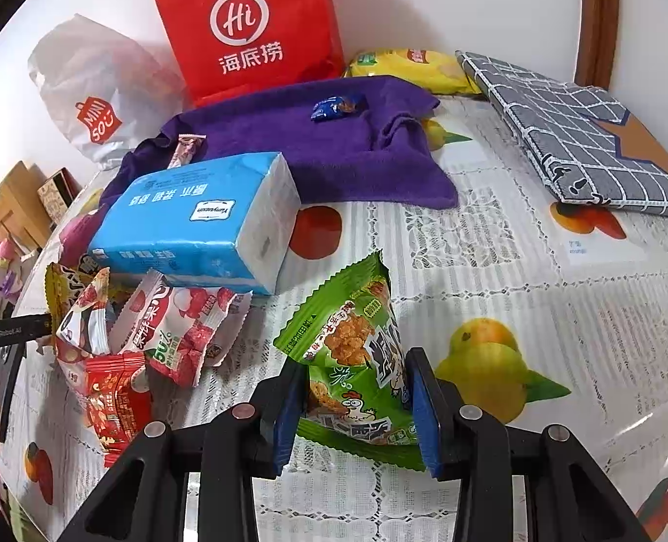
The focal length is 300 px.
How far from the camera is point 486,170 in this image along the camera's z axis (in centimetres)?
22.5

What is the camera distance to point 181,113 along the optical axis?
1.231 feet

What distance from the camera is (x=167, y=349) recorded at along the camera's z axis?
0.444 feet

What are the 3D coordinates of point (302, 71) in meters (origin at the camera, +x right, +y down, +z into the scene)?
(-0.046, -0.259, 0.328)

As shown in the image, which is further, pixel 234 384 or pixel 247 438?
pixel 234 384

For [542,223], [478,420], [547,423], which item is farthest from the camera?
[542,223]

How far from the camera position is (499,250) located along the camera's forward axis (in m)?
0.176

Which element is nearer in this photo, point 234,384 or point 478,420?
point 478,420

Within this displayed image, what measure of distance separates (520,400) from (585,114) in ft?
1.307

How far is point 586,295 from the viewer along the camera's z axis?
14.2cm

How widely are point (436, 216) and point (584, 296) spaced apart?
11.9 centimetres

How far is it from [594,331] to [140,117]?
57.9 cm

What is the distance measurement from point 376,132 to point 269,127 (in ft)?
0.476

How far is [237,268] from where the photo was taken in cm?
16.0

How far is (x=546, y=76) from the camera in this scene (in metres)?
0.335

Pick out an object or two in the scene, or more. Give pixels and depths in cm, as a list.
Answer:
- green chicken snack packet [352,352]: 8.7 cm

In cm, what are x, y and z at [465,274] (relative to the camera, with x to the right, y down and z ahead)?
(7.9, 0.2, 17.1)

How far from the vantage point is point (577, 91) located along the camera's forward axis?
0.285 m
